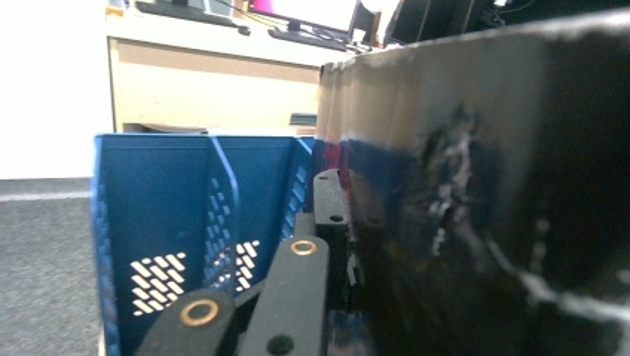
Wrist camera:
As the crow flies, the rack at pixel 156,206 to the surface at 296,85 is 55.6 inches.
Of the rack at pixel 156,206 and the surface at 300,76, the one sitting further away is the surface at 300,76.
From the surface at 268,120 to the surface at 225,147 it is 55.4 inches.
Relative to the camera, the surface at 51,273 sits at a depth of 41.9 inches.
In the comparison between the surface at 268,120 and the surface at 11,51, the closer to the camera is the surface at 11,51.
